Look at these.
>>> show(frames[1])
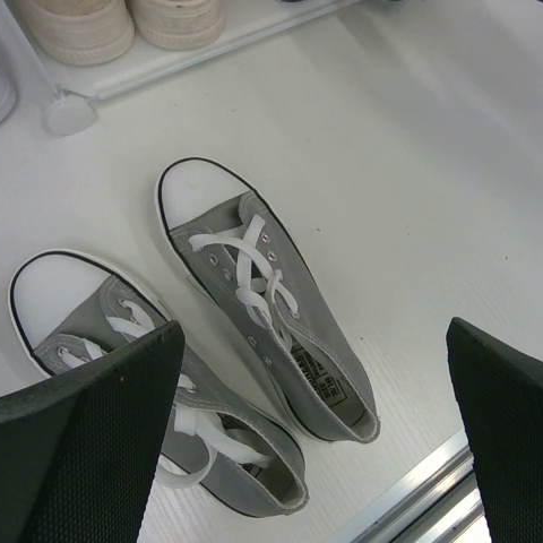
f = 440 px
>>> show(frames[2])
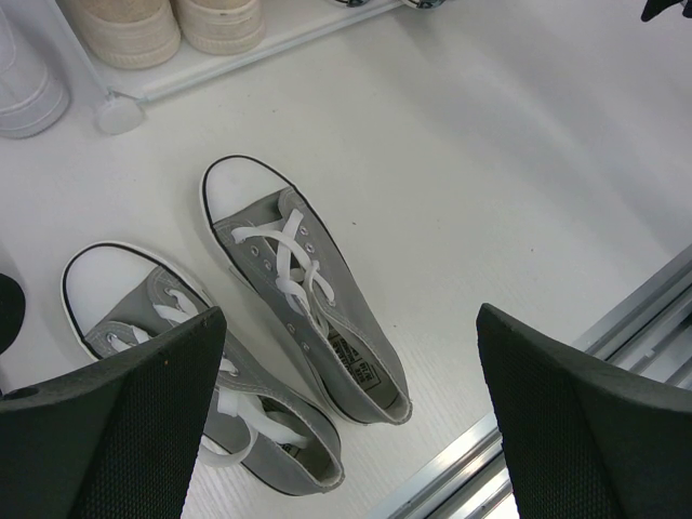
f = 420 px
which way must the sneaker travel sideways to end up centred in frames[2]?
Right.
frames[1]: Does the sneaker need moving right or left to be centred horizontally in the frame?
Right.
